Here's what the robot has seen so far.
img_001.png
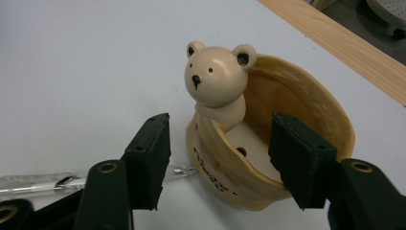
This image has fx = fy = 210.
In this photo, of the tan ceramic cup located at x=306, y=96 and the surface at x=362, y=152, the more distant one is the surface at x=362, y=152.
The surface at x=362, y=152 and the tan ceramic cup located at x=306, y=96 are 108 millimetres apart.
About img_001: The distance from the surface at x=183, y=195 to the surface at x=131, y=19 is 204 millimetres.
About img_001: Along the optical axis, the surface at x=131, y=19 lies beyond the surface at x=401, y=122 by 44 millimetres.
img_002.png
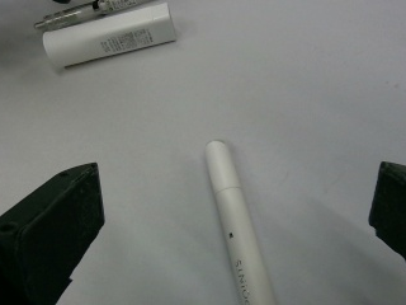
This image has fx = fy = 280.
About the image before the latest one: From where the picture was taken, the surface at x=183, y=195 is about 152 millimetres away.
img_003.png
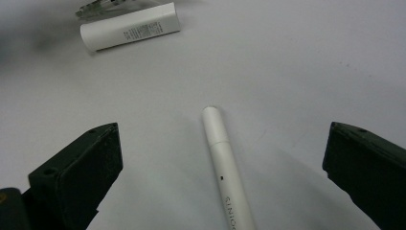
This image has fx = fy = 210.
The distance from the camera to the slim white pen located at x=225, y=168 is 113 millimetres.
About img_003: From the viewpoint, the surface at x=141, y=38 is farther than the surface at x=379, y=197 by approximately 132 millimetres.
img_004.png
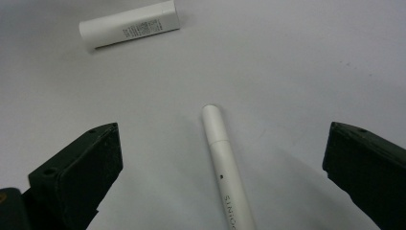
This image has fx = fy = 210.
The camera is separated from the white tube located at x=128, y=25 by 185 millimetres.
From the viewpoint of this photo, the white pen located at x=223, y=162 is 114 millimetres away.
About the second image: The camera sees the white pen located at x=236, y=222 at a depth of 113 millimetres.
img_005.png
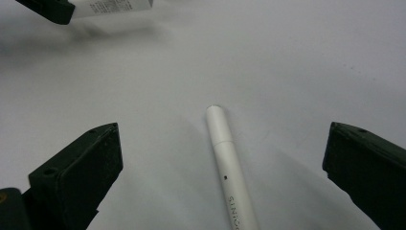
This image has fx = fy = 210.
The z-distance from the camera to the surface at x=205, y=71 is 166 millimetres.
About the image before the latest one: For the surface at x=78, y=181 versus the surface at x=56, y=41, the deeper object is the surface at x=56, y=41.
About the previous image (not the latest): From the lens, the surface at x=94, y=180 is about 68 millimetres away.
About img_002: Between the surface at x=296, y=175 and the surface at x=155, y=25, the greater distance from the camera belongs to the surface at x=155, y=25.
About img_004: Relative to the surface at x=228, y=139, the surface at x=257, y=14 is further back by 65 millimetres.
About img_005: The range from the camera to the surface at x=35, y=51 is 215 millimetres.
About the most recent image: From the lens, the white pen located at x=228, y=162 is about 114 millimetres away.
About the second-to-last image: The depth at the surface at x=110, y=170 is 78 millimetres.
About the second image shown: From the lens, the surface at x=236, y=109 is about 157 millimetres away.
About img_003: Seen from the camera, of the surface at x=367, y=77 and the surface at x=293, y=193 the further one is the surface at x=367, y=77.
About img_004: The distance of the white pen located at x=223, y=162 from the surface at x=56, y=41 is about 225 millimetres.
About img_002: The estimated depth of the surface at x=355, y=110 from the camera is 143 millimetres.
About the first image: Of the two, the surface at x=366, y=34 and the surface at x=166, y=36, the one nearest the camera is the surface at x=166, y=36.
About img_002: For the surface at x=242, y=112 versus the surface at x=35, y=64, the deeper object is the surface at x=35, y=64.
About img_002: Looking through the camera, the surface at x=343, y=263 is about 109 millimetres away.
